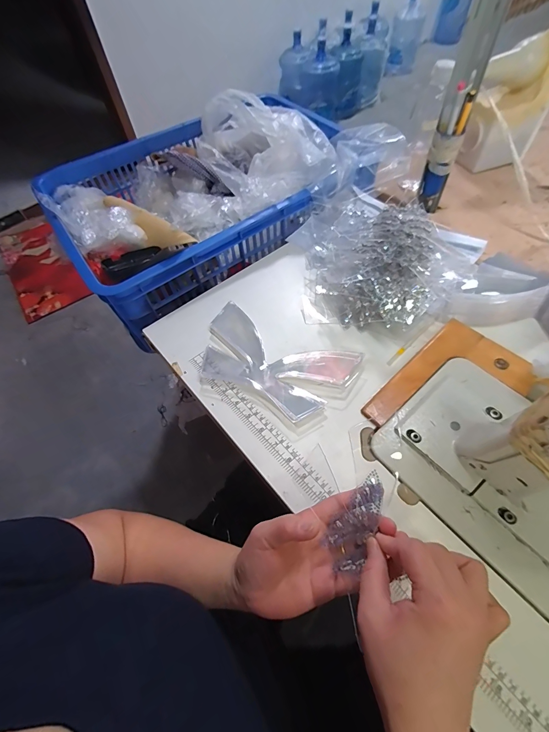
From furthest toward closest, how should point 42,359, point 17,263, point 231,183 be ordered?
1. point 17,263
2. point 42,359
3. point 231,183

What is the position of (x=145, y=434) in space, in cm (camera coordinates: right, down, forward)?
(-47.4, 25.4, 120.7)

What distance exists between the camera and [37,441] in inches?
48.27

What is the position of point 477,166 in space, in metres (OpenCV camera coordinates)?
(0.431, -0.425, 0.695)

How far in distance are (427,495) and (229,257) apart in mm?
484

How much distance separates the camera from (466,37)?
1.450 feet

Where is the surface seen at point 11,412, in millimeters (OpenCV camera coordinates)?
(-1023, 183, 1274)

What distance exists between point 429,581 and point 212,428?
3.269 feet

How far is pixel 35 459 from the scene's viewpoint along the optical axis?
1185mm

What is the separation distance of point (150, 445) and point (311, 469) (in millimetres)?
965

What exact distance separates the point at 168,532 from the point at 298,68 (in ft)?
8.600

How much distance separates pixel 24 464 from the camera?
1176mm

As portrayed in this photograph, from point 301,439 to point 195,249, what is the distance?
339 mm

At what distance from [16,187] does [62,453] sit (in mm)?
1558

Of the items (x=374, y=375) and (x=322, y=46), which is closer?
(x=374, y=375)

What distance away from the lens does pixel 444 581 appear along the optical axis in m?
0.217

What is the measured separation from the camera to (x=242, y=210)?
1.882ft

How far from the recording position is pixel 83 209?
655mm

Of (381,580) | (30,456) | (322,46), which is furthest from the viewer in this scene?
(322,46)

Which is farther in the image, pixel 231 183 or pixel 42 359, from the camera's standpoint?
pixel 42 359

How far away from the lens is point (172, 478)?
1146 millimetres

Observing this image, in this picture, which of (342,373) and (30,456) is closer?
(342,373)

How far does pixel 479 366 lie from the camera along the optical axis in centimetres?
41.9
